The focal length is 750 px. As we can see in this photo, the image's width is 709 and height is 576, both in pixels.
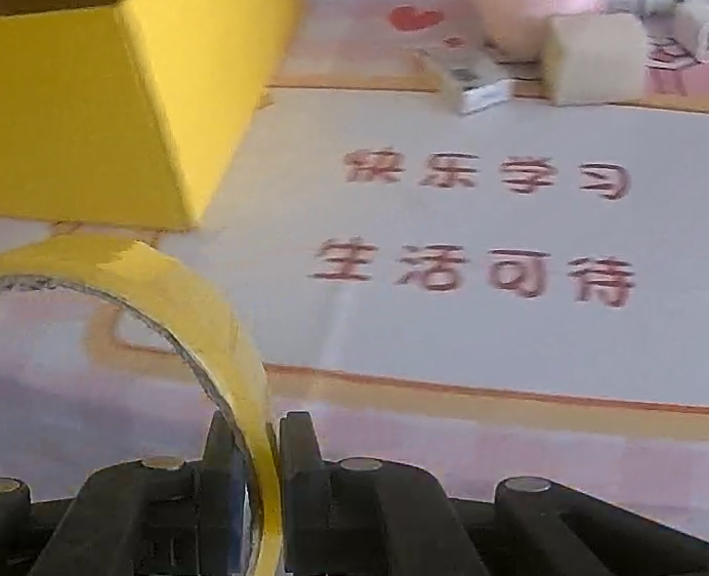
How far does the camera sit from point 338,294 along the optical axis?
0.315 meters

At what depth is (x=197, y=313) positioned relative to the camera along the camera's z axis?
12.4 centimetres

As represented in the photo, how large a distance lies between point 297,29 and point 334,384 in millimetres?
270

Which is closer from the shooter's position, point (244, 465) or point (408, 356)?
point (244, 465)

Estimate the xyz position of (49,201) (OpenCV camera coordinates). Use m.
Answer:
(-0.147, -0.042, 0.349)

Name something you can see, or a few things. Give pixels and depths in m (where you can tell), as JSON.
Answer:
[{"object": "tape roll", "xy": [77, 366], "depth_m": 0.300}, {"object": "desk", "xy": [593, 481]}, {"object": "yellow box", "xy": [77, 79], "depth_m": 0.287}]

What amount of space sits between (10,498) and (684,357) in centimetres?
25.9

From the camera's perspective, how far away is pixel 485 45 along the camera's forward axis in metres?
0.434

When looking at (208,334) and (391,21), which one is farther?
(391,21)

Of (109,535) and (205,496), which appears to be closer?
(109,535)

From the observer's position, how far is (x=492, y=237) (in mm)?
330

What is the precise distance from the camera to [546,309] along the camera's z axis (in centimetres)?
30.1

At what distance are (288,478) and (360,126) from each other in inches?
12.14

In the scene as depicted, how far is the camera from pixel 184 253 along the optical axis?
339 mm

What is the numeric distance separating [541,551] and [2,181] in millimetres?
339

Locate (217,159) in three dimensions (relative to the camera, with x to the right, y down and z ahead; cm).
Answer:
(-6.6, -6.3, 36.6)

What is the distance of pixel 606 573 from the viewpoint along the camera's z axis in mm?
69

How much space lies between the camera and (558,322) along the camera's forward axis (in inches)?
11.65
